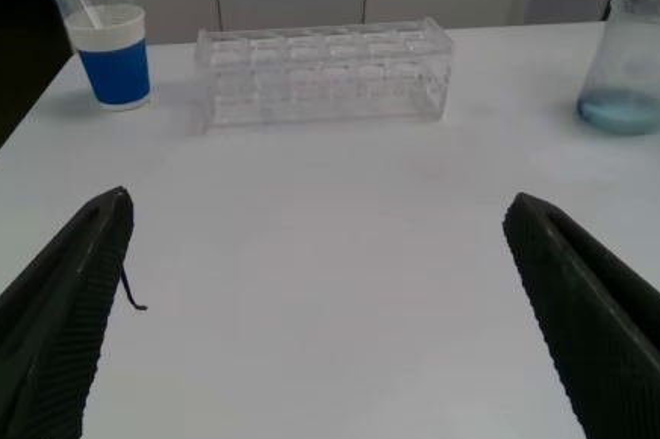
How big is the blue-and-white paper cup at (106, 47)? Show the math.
Actual size ~ 10.4 cm
Edges: (104, 7), (111, 109)
Size in the image = sqrt((111 - 104)**2 + (109 - 7)**2) = 102 px
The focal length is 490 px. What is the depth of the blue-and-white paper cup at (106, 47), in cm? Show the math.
Distance = focal length * actual size / size in the image = 490 * 10.4 / 102 = 50.0 cm
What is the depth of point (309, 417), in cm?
25.7
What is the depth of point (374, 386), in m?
0.268
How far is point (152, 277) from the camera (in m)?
0.336
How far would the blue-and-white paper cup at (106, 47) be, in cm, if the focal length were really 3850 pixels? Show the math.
Distance = focal length * actual size / size in the image = 3850 * 10.4 / 102 = 392.5 cm
